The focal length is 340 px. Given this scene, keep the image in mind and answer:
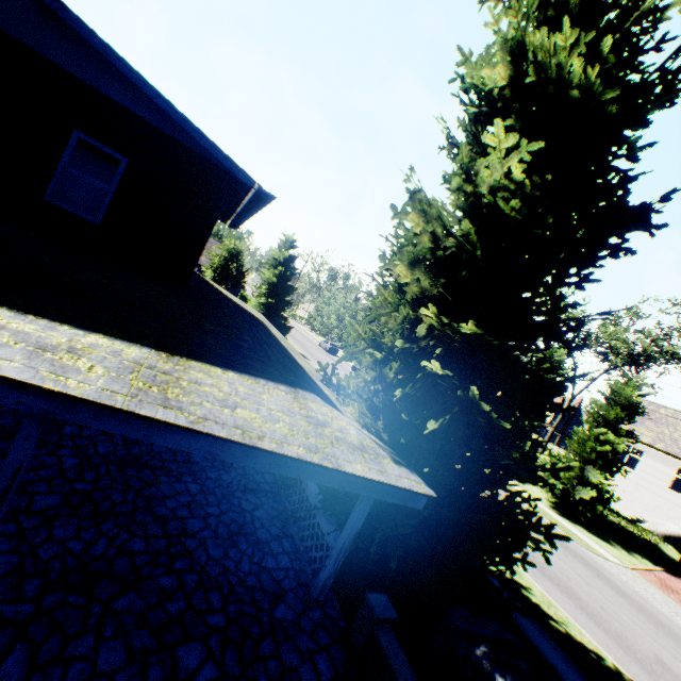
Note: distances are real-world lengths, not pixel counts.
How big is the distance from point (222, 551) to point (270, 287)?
83.5ft

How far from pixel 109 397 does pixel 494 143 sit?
6.87 m

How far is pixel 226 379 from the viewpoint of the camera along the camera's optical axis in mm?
5672

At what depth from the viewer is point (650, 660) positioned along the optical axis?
10.4 m

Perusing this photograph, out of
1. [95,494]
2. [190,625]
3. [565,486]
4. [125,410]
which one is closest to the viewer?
[125,410]

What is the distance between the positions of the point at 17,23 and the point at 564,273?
11542 millimetres

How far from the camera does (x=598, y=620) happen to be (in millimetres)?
11227

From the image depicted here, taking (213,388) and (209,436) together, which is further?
(213,388)

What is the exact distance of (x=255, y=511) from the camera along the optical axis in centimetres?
818

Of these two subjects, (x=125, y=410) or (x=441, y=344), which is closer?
(x=125, y=410)

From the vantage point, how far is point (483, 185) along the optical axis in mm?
6418

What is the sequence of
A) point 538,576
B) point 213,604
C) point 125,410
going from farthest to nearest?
1. point 538,576
2. point 213,604
3. point 125,410

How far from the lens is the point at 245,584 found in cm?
610

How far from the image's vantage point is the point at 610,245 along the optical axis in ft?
20.2

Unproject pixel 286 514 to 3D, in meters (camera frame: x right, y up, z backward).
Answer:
(-1.36, -4.41, -8.64)

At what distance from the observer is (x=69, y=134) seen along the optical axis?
7.06 metres

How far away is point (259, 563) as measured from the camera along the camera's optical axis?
22.0 feet

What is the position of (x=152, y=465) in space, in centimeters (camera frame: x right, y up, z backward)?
(-440, -293, -797)

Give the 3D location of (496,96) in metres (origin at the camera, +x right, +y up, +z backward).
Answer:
(3.06, 4.79, -6.68)

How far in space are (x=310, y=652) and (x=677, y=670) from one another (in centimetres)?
1314

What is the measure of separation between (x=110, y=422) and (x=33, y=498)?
350 cm

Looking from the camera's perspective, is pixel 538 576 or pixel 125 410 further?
pixel 538 576

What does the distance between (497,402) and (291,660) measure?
5.50 metres
